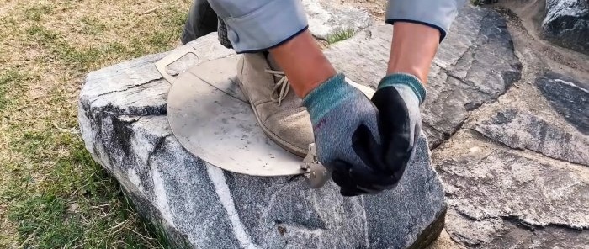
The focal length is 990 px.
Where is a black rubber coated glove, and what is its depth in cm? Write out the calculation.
Pixel: (390, 135)
Opposite edges: (357, 194), (415, 76)
Size in pixels = √((415 − 357)² + (194 − 76)²) = 131 px
Actual size ≈ 22.4 cm
Distance = focal length × actual size ÷ size in pixels = 990 × 22.4 ÷ 131 = 169.3 cm
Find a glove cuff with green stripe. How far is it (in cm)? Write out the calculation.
Pixel: (405, 84)
Opposite edges: (384, 77), (425, 91)
Size in pixels = √((425 − 384)² + (91 − 77)²) = 43 px
Actual size ≈ 7.7 cm
Distance = focal length × actual size ÷ size in pixels = 990 × 7.7 ÷ 43 = 177.3 cm
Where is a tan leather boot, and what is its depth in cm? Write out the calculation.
Pixel: (275, 103)
Opposite edges: (244, 55), (306, 153)
Size in pixels = √((306 − 244)² + (153 − 55)²) = 116 px
Actual size ≈ 23.9 cm
Distance = focal length × actual size ÷ size in pixels = 990 × 23.9 ÷ 116 = 204.0 cm
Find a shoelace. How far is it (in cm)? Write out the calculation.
Pixel: (279, 87)
Opposite edges: (278, 71), (279, 105)
Size in pixels = √((279 − 278)² + (105 − 71)²) = 34 px
Actual size ≈ 7.1 cm
Distance = focal length × actual size ÷ size in pixels = 990 × 7.1 ÷ 34 = 206.7 cm
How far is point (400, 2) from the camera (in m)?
1.804
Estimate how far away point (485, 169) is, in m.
2.310
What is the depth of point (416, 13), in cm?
178.9
